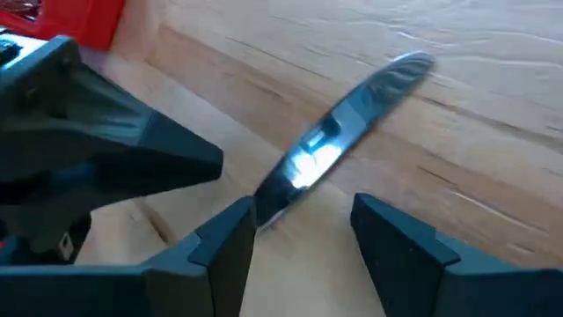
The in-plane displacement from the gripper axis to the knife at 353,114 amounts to 1.8 cm to the right and 3.3 cm up.
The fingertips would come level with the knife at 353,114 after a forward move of 1.5 cm.
